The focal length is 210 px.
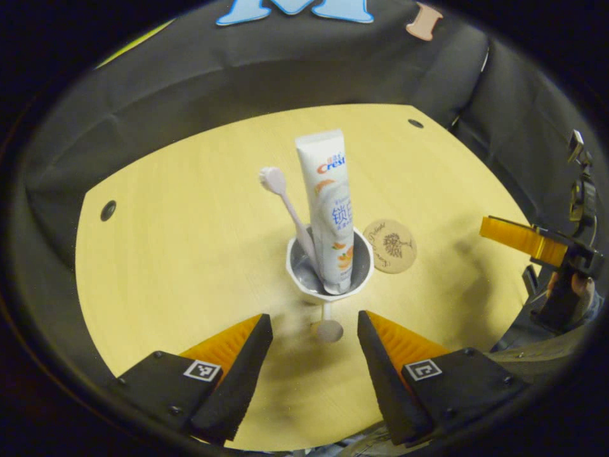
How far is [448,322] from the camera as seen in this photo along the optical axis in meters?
0.227

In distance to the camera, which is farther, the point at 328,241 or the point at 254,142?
the point at 254,142

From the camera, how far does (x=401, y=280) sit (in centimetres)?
26.4

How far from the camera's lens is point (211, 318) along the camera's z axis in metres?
0.228

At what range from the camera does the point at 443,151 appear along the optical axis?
43.1cm

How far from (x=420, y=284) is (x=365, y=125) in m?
0.449

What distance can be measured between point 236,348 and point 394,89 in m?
0.791

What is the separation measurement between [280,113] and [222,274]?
48.4 centimetres

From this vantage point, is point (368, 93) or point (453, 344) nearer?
point (453, 344)

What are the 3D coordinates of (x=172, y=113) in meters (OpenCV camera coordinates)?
(-0.358, -0.351, 0.365)

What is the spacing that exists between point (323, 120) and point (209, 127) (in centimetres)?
32.0

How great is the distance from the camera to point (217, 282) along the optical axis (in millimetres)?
254

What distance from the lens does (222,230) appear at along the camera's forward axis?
11.54 inches

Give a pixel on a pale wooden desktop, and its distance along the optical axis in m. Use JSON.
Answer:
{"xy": [190, 254], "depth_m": 0.271}

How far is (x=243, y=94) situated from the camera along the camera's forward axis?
1.334ft

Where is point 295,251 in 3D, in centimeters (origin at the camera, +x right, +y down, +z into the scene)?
(-0.8, 2.5, 19.2)

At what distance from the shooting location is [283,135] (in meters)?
0.412

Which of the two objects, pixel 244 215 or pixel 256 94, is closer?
pixel 244 215
